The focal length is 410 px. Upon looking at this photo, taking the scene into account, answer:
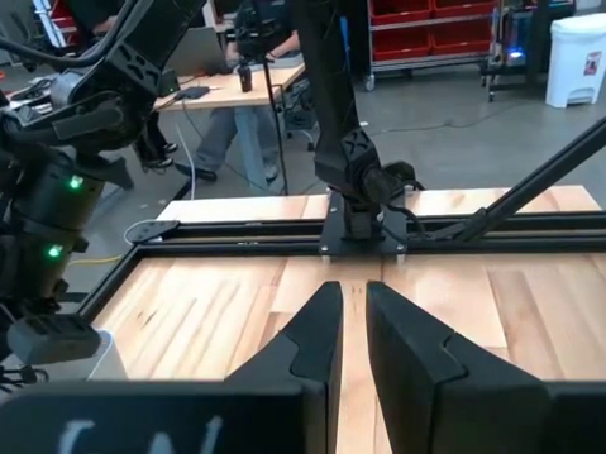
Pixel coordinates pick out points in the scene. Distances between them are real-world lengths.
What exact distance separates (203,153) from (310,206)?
7.298 feet

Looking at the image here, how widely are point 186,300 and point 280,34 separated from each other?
6.325 feet

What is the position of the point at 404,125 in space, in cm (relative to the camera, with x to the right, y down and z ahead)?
(82.5, -82.3, 330.5)

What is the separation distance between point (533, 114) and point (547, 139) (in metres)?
0.507

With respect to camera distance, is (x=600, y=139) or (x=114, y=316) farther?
(x=114, y=316)

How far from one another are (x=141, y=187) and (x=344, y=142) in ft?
9.065

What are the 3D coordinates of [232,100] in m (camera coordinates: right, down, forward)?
(-0.291, -0.522, 1.703)

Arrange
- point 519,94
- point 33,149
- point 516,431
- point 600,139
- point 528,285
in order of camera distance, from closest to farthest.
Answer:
1. point 516,431
2. point 33,149
3. point 600,139
4. point 528,285
5. point 519,94

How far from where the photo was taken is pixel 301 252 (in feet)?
2.044

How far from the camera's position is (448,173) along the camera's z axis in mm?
2526

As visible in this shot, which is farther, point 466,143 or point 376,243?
point 466,143

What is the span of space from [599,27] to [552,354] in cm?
347.1

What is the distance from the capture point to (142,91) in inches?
13.08

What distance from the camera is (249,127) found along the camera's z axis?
2.127m

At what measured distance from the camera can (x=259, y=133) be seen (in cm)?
237.6

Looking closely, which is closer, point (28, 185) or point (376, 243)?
point (28, 185)

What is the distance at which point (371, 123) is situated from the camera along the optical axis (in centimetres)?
346.7

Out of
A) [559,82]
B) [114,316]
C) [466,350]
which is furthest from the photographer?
[559,82]

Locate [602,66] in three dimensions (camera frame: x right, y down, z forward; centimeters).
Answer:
(228.4, -122.5, 301.0)

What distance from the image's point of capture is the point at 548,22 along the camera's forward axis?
3.161m

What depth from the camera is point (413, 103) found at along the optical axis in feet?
12.336

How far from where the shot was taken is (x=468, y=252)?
1.866ft

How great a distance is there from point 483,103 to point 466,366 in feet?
12.942
